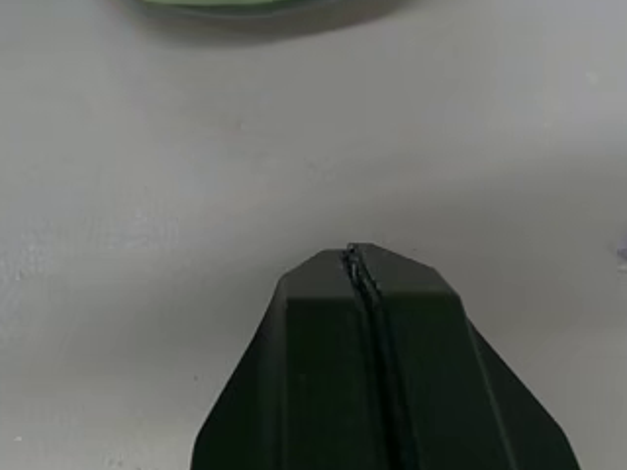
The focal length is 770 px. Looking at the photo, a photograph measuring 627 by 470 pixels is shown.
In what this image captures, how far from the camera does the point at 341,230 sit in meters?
0.099

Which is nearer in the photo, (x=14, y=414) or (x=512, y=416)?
(x=512, y=416)

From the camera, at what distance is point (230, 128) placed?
0.099m

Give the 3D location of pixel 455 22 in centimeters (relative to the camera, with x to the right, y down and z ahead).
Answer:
(1.8, -2.7, 9.9)

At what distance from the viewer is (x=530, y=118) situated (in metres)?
0.099

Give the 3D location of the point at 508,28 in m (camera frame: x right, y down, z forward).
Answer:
(0.025, -0.027, 0.099)

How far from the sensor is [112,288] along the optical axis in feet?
0.323

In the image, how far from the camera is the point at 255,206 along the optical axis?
99mm

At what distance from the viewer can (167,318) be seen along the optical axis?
0.322ft

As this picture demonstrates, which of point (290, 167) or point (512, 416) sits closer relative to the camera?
point (512, 416)

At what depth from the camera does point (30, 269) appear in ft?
0.323

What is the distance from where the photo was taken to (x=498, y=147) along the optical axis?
0.323 ft

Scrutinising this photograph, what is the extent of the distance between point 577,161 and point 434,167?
0.018 m

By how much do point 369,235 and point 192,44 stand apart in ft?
0.111

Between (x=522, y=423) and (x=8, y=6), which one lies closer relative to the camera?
(x=522, y=423)

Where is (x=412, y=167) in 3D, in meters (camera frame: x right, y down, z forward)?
(0.012, -0.009, 0.098)

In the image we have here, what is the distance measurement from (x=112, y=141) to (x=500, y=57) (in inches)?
2.02

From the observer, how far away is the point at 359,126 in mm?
99

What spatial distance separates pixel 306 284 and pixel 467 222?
0.024 m

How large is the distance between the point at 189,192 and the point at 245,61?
1.9cm
